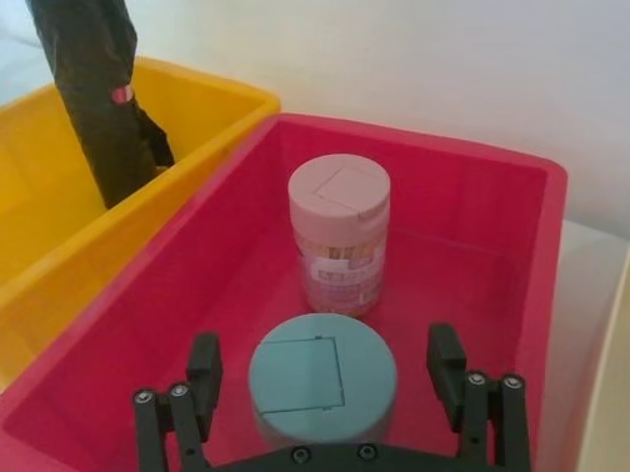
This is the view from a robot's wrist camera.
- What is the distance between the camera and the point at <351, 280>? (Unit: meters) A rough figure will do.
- About 0.24 meters
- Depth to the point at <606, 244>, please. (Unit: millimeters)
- About 310 millimeters
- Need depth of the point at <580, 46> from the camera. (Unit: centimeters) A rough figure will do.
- About 28 centimeters
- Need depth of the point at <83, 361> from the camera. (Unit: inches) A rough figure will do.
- About 8 inches
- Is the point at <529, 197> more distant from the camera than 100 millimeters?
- Yes
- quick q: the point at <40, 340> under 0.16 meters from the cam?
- No
